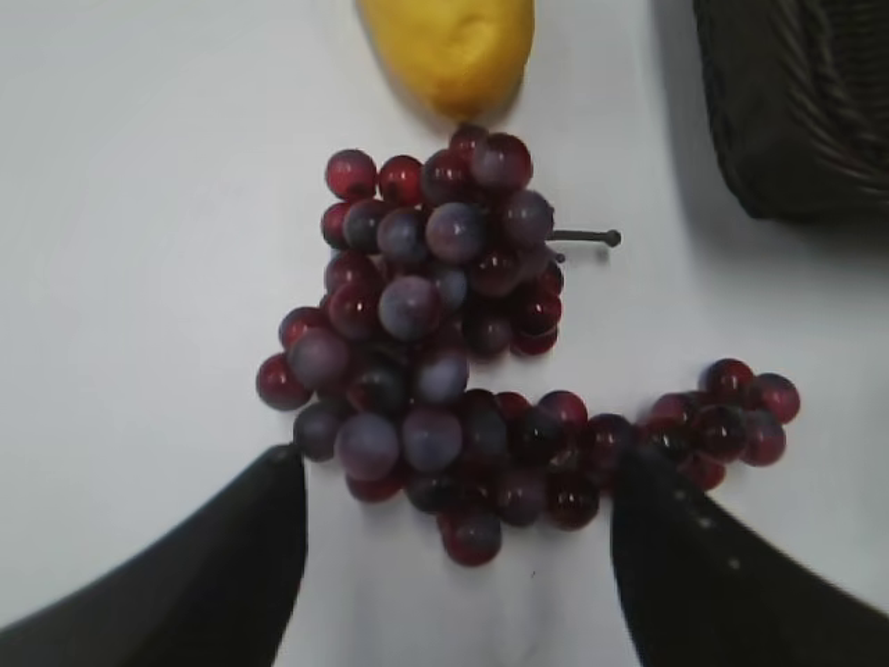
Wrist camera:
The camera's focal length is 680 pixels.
1. Estimate how far from the lens the grape is. Roughly is fine. Spell it out.
Nineteen centimetres.
2. What's the depth to the black basket? Roughly is fine. Spell it out.
Nineteen centimetres.
